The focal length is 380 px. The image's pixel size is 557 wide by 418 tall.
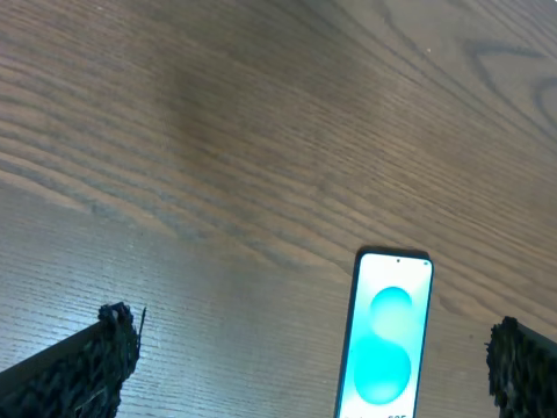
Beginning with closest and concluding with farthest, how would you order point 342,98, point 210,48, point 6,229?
point 6,229 < point 210,48 < point 342,98

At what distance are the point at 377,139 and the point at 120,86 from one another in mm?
203

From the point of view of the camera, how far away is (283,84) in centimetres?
30.0

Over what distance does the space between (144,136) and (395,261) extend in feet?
0.723

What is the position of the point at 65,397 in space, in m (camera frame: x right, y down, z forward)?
(-0.040, 0.036, 0.074)

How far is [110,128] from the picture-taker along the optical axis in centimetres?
26.8

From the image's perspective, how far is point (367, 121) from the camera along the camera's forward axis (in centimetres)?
31.9

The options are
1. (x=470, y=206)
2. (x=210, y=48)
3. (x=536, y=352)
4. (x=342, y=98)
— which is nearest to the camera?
(x=536, y=352)

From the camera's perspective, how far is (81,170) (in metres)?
0.264

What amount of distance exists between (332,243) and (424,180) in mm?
106

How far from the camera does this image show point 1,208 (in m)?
0.253

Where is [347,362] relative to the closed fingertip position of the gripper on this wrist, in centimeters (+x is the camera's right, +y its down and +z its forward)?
(5.0, 9.4, 21.3)

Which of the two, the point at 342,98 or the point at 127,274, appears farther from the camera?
the point at 342,98

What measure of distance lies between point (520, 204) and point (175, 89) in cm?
34.3

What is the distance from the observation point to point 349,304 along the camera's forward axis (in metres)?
0.314

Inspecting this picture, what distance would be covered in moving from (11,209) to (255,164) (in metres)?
0.162

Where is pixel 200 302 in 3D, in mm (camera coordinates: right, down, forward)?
(-57, 69, 284)

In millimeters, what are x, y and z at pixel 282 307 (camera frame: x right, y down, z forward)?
(4, 78, 300)

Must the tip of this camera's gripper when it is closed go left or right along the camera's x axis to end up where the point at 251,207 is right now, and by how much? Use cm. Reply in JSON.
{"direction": "left", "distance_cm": 2.8}

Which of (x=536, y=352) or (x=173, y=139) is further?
(x=173, y=139)

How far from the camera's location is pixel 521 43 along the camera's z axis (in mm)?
364

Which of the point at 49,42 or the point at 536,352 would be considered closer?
the point at 536,352

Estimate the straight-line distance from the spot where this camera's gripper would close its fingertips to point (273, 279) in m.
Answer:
0.205

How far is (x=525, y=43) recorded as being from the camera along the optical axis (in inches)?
14.38

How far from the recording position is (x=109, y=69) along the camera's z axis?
0.268 meters

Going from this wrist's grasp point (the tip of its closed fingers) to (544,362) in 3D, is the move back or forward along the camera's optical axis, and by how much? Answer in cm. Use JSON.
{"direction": "back", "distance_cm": 2.6}

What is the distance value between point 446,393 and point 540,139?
27.5cm
